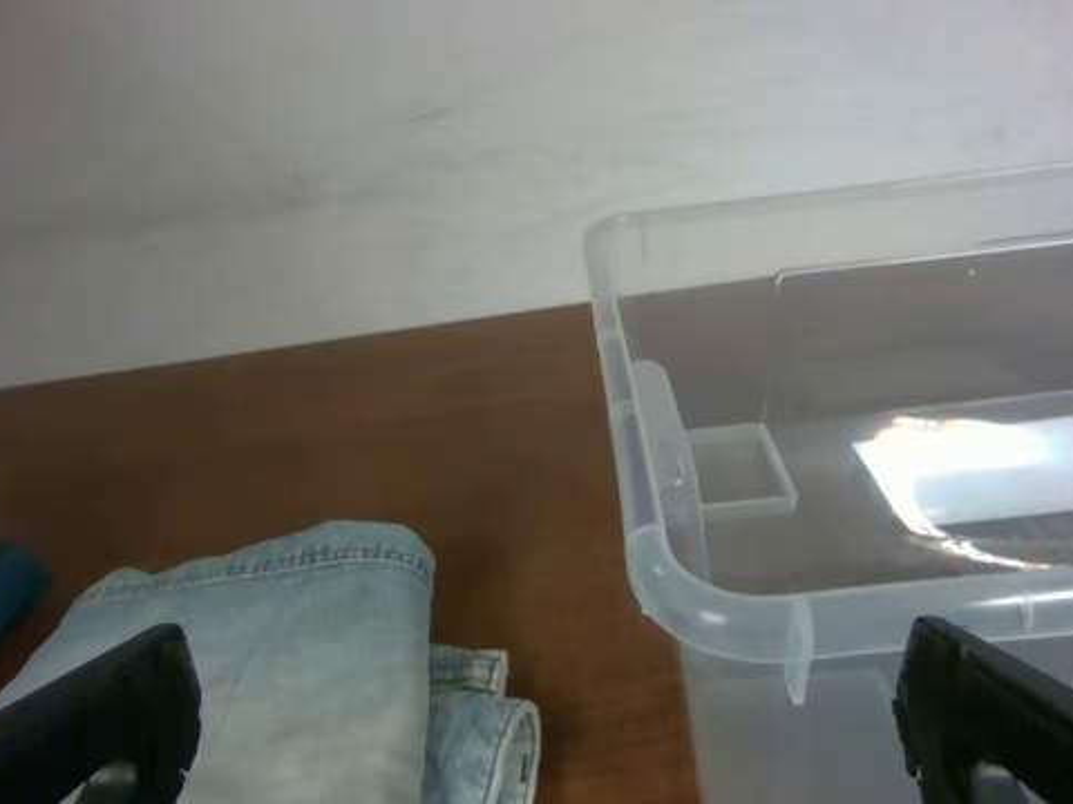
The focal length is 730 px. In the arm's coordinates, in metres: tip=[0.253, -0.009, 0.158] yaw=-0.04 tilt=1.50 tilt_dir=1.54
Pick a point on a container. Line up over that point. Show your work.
Container: at (937, 367)
Where the gripper would land: below the image
Offset right in the image ≈ 0.195 m
Offset up in the image ≈ 0.288 m
Image right, in the arm's axes = (cos(yaw), sin(yaw)) = (cos(-0.04), sin(-0.04)) = (0.999, -0.040)
Image up, in the arm's axes = (-sin(yaw), cos(yaw)) = (0.040, 0.999)
Move = offset right * image right + offset up * image up = 0.195 * (0.999, -0.040) + 0.288 * (0.040, 0.999) = (0.206, 0.280) m
New position = tip + move = (0.253, -0.009) + (0.206, 0.280) = (0.459, 0.271) m
Distance to move = sqrt(0.206^2 + 0.280^2) = 0.348 m
Lined up to begin with (within 0.02 m)? 0.348 >= 0.02, so no
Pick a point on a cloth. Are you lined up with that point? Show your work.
Cloth: at (340, 706)
Where the gripper would land: below the image
Offset right in the image ≈ -0.089 m
Offset up in the image ≈ 0.097 m
Image right, in the arm's axes = (cos(yaw), sin(yaw)) = (cos(-0.04), sin(-0.04)) = (0.999, -0.040)
Image up, in the arm's axes = (-sin(yaw), cos(yaw)) = (0.040, 0.999)
Move = offset right * image right + offset up * image up = -0.089 * (0.999, -0.040) + 0.097 * (0.040, 0.999) = (-0.085, 0.100) m
New position = tip + move = (0.253, -0.009) + (-0.085, 0.100) = (0.168, 0.091) m
Distance to move = sqrt((-0.085)^2 + 0.100^2) = 0.131 m
Lined up (within 0.02 m)? 0.131 >= 0.02, so no
